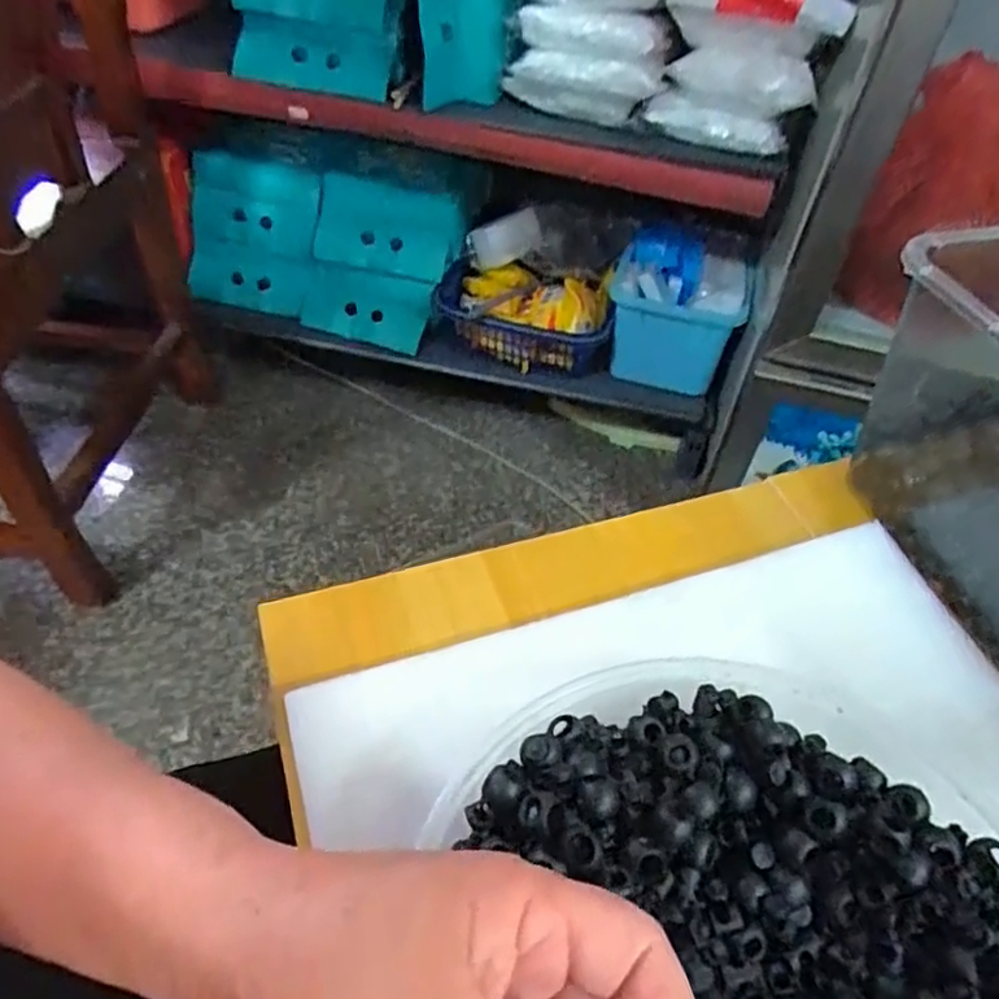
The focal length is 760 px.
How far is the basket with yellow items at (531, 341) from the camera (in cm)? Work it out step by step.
Endpoints: (434, 296), (604, 356)
Real span ≈ 28.3 cm
Apparent span = √((604 - 434)² + (356 - 296)²) = 180 px
Distance = focal length · real span / apparent span = 760 · 28.3 / 180 = 119.5 cm
